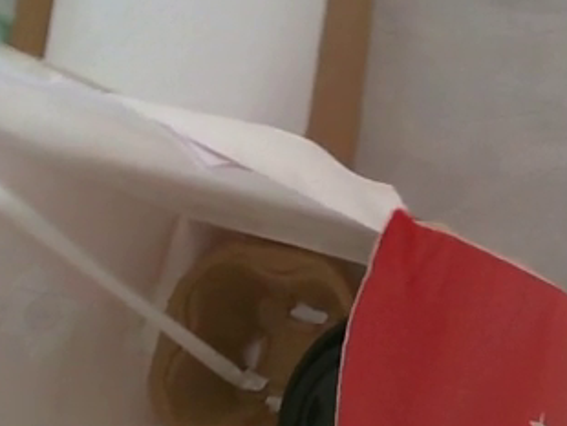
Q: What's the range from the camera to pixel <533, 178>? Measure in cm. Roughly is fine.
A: 34 centimetres
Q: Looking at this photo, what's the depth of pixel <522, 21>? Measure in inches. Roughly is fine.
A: 14 inches
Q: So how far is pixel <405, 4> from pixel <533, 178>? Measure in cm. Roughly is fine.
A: 12 centimetres
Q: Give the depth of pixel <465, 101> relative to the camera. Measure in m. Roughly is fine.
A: 0.36 metres
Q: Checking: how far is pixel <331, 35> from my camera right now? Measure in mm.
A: 356 millimetres
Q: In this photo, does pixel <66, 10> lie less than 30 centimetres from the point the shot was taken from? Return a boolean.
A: false
